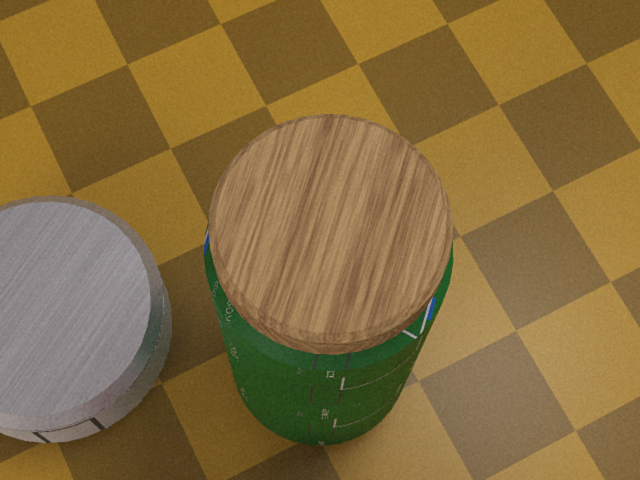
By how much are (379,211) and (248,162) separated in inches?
1.36

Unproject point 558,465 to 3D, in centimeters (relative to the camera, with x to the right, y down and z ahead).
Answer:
(8.7, 8.2, 38.5)

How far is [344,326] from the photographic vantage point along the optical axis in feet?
0.812

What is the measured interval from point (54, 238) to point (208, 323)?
0.066m

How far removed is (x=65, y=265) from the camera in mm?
370

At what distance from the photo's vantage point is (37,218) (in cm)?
37.5

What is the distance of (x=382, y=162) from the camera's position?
0.262m

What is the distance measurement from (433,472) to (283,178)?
166 mm

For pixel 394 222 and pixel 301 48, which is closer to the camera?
pixel 394 222

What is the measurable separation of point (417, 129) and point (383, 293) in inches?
7.44

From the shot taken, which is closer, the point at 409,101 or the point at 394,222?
the point at 394,222

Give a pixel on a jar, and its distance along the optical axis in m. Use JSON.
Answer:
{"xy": [327, 272], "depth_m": 0.252}

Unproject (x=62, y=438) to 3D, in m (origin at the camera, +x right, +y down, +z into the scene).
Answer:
(-0.091, 0.070, 0.373)

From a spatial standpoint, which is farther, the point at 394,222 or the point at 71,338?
the point at 71,338

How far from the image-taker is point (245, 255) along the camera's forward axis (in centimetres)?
25.3

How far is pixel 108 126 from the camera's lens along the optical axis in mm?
427

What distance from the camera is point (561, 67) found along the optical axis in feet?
1.443

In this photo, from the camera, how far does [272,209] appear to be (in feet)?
0.843
